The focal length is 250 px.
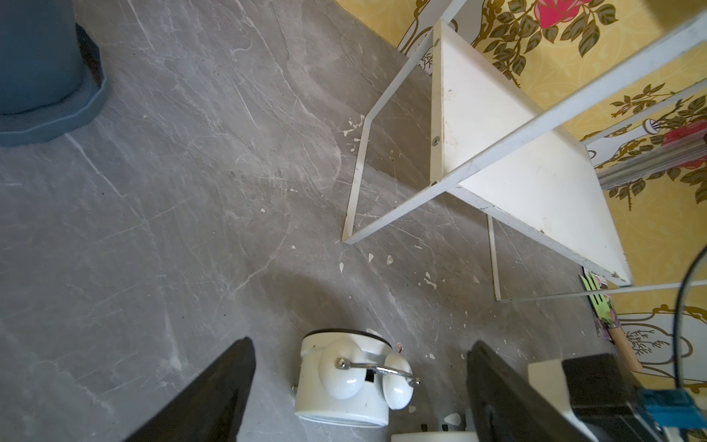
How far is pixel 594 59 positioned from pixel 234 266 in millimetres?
758

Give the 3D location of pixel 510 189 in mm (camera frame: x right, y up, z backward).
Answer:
(133, 19, -211)

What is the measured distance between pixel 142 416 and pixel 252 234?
0.481 feet

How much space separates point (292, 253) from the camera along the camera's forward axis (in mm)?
266

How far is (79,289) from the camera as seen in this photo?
0.595 ft

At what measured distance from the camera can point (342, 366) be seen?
0.529 feet

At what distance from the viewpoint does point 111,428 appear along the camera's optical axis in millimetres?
167

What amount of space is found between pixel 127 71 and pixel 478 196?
350mm

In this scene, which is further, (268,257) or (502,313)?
(502,313)

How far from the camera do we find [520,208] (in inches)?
8.25

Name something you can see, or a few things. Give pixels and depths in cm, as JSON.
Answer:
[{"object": "round white twin-bell alarm clock", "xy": [344, 379], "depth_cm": 16.1}]

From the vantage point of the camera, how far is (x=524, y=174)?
9.25 inches

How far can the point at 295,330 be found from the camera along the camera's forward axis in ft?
0.798

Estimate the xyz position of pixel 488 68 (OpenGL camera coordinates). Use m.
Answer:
(0.152, 0.156, -0.282)

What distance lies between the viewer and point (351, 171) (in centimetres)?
34.5

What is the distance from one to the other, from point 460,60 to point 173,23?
32.9cm

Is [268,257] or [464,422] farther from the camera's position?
[464,422]

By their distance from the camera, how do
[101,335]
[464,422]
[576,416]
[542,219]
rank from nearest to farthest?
[576,416]
[101,335]
[542,219]
[464,422]
